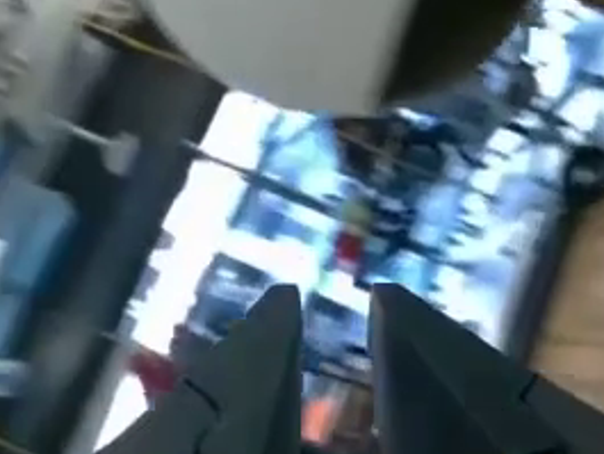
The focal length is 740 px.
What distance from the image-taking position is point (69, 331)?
4.639 m

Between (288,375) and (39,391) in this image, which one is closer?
(288,375)

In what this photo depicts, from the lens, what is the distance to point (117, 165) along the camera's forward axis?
4.714m

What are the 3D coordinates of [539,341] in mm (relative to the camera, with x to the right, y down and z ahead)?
(242, 116, 773)

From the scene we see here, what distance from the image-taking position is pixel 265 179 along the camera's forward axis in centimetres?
460.1

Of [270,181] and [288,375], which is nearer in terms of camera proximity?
[288,375]

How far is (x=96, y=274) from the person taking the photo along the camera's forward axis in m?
4.656

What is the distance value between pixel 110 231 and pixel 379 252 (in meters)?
1.689

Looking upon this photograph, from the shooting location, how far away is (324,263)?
4.547 metres

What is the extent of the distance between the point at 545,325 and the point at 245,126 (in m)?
4.005

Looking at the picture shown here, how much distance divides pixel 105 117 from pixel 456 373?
193.15 inches

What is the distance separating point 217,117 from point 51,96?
1.060m

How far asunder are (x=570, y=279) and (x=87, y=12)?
4.579m

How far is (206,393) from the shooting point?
0.237 ft

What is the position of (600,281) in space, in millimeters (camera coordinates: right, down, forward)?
(271, 49, 686)

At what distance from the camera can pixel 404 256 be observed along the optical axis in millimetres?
4504

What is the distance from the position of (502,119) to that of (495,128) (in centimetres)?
6.8

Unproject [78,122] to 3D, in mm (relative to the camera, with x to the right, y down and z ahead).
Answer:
(-1457, -685, 4766)

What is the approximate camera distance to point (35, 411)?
4606mm

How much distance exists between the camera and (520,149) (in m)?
4.388
